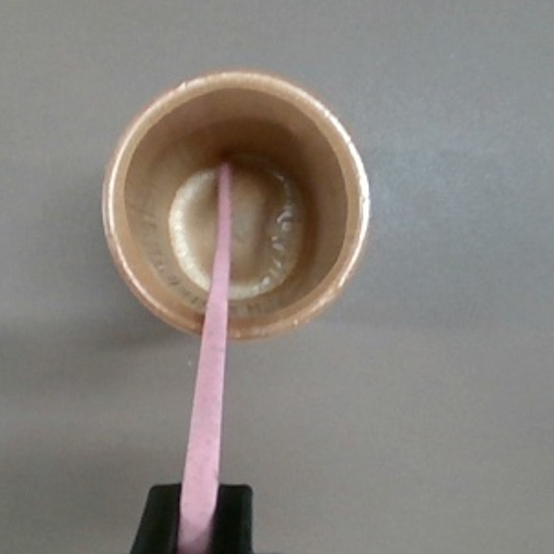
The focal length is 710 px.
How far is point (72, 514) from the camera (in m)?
0.338
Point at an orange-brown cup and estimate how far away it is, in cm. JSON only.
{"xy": [265, 118], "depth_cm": 24.3}
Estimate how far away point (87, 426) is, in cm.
33.8
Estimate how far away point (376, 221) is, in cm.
33.8
